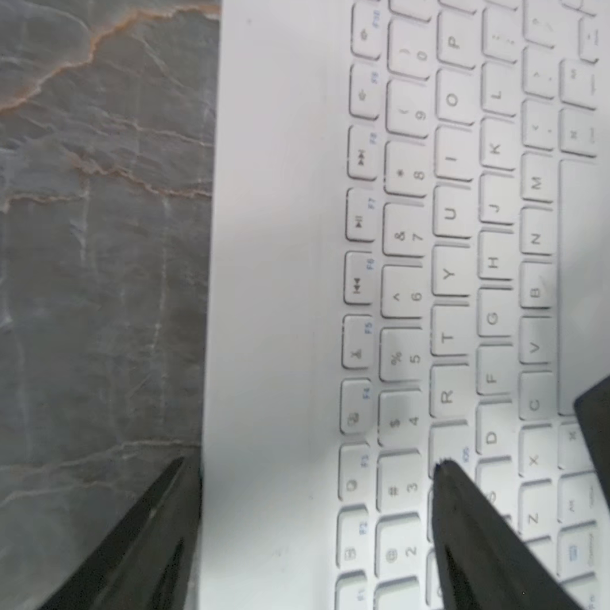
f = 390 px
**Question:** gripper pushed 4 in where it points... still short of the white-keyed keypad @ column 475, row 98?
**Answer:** no

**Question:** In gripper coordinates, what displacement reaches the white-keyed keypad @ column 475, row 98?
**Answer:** right: 5.1 cm, up: 7.7 cm, forward: 6.9 cm

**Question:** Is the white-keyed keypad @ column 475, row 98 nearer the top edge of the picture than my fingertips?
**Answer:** yes

